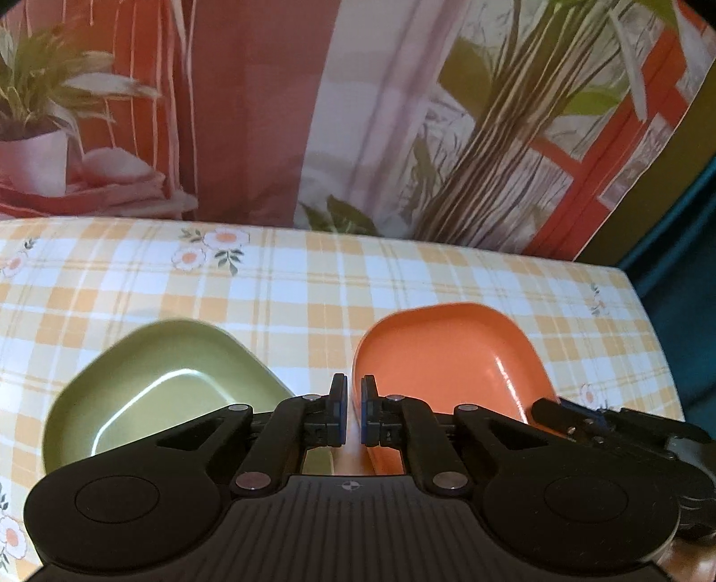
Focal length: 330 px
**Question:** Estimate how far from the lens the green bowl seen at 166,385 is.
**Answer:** 17.1 cm

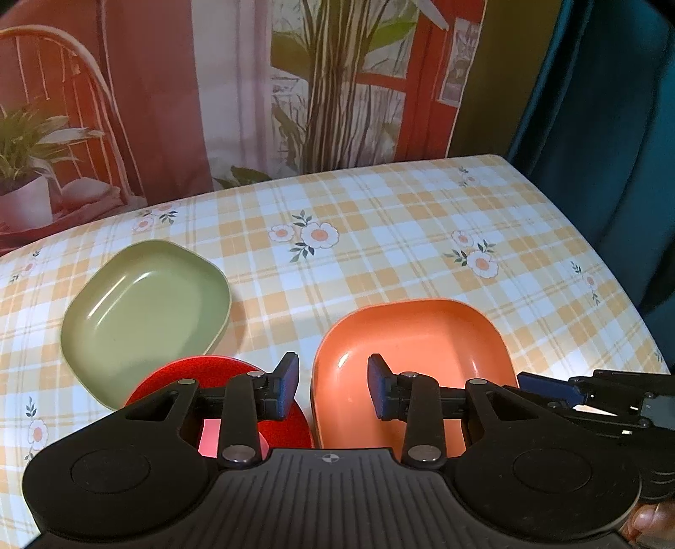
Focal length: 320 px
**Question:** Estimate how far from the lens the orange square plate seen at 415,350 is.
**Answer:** 22.3 cm

